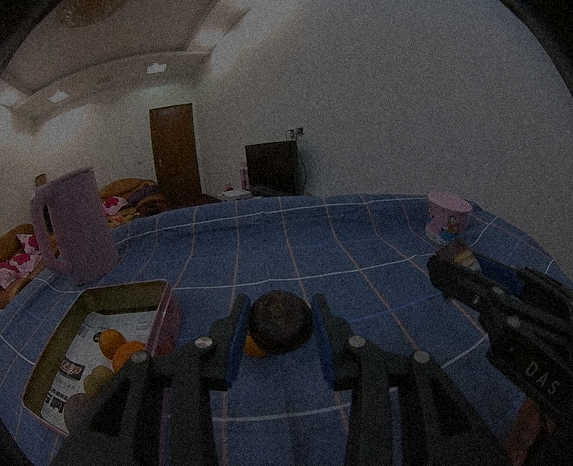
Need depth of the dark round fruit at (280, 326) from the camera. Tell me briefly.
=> Close to 11.0 centimeters.
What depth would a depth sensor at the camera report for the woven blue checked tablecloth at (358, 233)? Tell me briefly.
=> 40.4 centimeters from the camera.
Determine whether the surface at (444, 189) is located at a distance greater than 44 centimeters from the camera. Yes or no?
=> yes
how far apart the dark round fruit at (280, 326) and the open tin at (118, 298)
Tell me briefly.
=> Straight line: 23.9 centimeters.
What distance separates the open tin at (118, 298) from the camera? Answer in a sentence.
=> That's 22.2 centimeters.
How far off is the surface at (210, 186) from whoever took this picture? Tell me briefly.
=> 395.8 centimeters.
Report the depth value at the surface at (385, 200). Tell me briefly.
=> Roughly 43.1 centimeters from the viewpoint.
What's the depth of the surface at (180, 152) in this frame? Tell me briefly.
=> Roughly 371.3 centimeters.
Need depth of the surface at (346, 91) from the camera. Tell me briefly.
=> Approximately 110.9 centimeters.
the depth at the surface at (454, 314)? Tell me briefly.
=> Close to 18.5 centimeters.
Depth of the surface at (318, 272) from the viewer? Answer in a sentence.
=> That's 30.4 centimeters.
